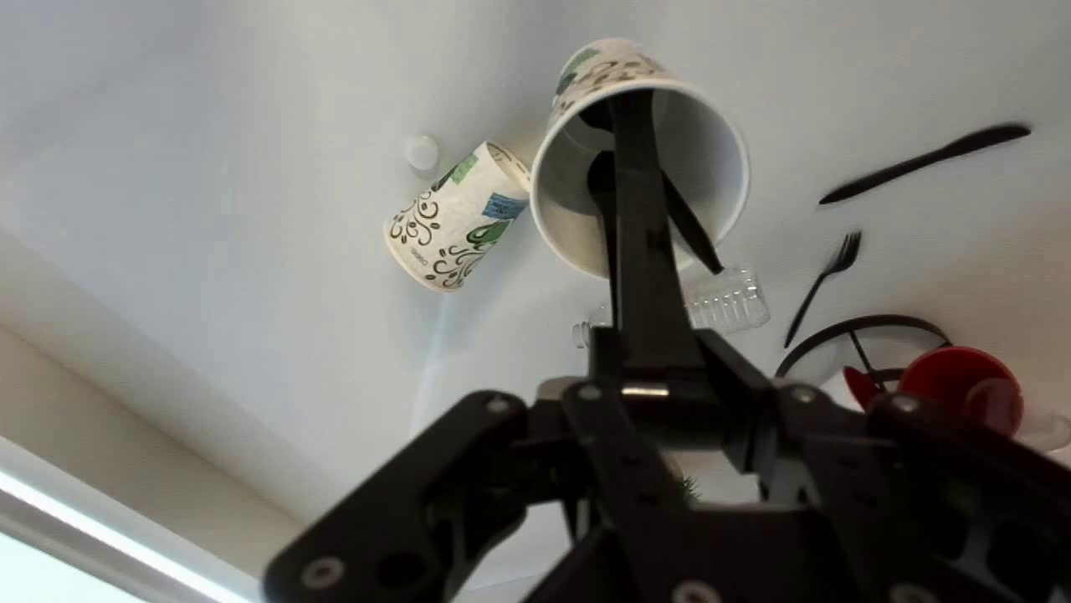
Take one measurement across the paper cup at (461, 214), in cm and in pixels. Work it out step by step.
True span ≈ 6.9 cm
Opposite edges: (436, 183), (490, 249)
Span in pixels = √((490 - 436)² + (249 - 183)²) = 85 px
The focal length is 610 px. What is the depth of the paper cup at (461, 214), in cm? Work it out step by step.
Depth = focal length · true span / span in pixels = 610 · 6.9 / 85 = 49.5 cm
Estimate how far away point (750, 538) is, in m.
0.09
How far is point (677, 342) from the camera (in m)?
0.16
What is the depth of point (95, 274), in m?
0.65
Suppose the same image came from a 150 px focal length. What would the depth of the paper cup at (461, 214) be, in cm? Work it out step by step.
Depth = focal length · true span / span in pixels = 150 · 6.9 / 85 = 12.2 cm
